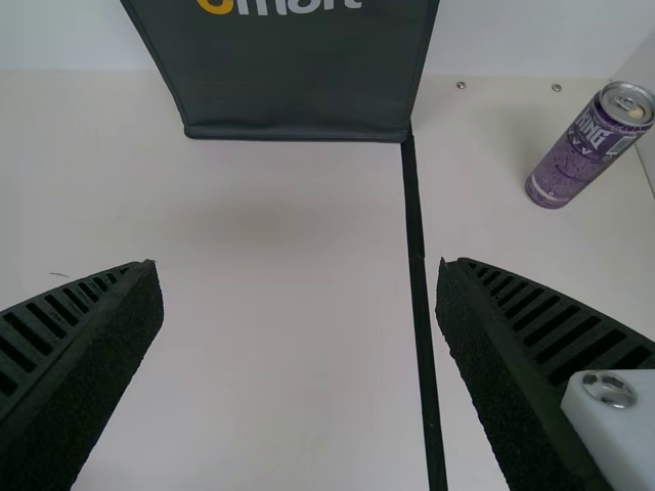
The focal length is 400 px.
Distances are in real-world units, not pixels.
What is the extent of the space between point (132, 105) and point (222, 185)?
0.195m

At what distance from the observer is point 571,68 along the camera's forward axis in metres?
0.583

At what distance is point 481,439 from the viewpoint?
0.390 meters

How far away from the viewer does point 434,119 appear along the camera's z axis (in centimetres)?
56.0

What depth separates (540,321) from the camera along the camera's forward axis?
8.2 cm

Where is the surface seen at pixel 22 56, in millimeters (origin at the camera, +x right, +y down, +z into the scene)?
(-443, -272, 575)

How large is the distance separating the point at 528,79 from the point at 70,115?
665 millimetres

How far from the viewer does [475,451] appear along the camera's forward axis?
38.5 centimetres

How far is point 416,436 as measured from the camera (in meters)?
0.391

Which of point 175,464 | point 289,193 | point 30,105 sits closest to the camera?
point 175,464

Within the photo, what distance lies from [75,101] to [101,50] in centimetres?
8.2

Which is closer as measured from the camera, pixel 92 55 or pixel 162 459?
pixel 162 459

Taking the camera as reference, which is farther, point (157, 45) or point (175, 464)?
point (157, 45)

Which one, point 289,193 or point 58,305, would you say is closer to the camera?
point 58,305

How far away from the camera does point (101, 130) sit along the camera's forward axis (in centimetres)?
54.6

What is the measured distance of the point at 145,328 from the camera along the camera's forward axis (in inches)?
4.10

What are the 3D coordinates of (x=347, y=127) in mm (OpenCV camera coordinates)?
(25, -154, 526)

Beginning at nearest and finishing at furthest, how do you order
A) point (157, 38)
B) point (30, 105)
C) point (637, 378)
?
point (637, 378) < point (157, 38) < point (30, 105)

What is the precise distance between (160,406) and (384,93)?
1.380 feet

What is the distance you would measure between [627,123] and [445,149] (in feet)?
0.688

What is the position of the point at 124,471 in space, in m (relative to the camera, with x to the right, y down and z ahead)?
(-0.193, 0.214, 0.376)

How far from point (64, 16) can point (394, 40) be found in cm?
43.7

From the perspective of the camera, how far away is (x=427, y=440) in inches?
15.33
